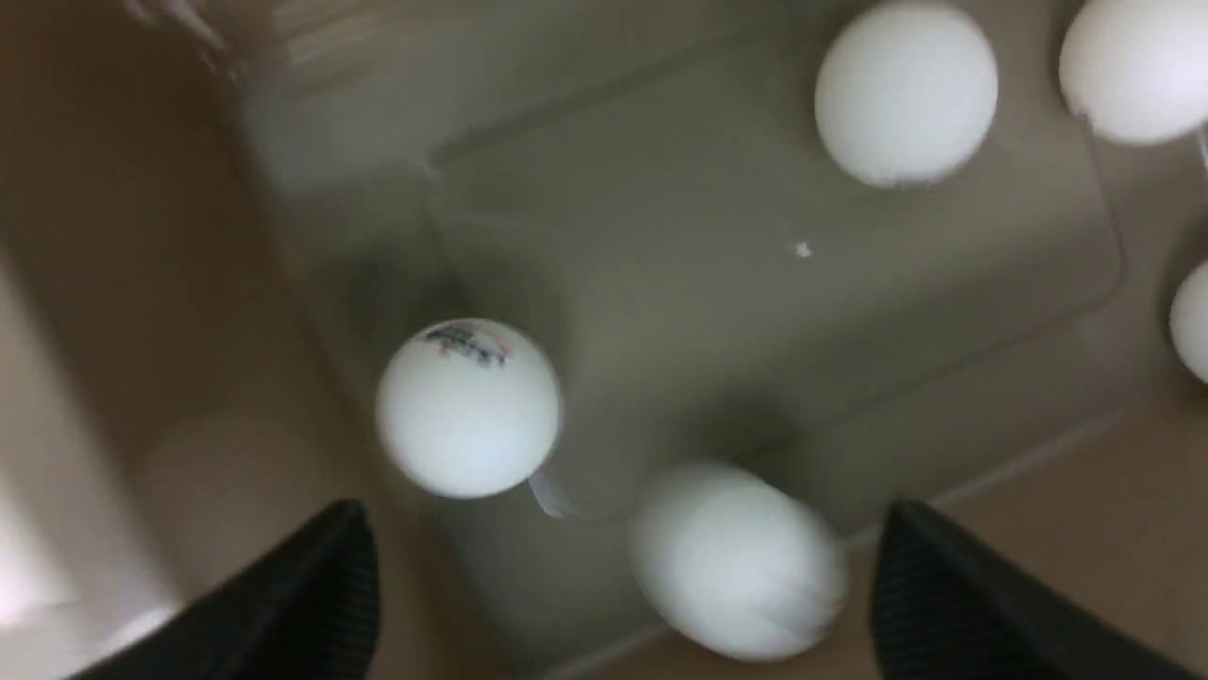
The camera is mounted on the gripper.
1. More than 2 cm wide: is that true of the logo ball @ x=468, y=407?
yes
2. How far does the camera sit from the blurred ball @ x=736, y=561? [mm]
~196 mm
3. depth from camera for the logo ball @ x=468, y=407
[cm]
~16.9 cm
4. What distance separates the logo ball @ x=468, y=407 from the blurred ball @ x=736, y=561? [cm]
~7.4 cm
